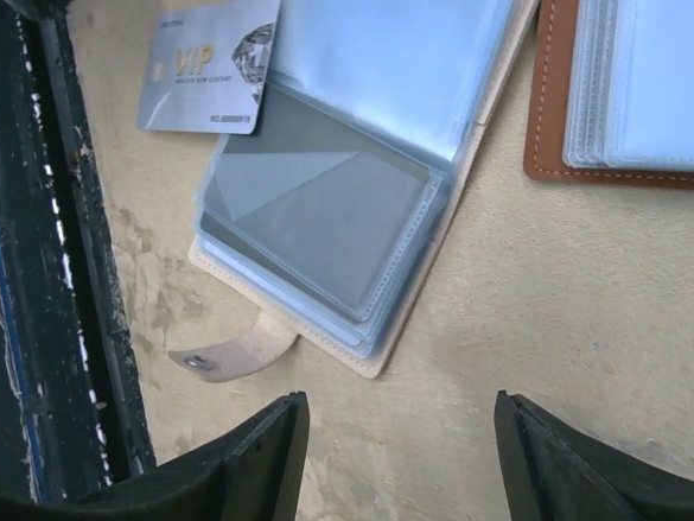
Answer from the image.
Operator: The distance from the gripper fingertips to the grey card at [209, 56] is what (inches)?
Robot: 6.8in
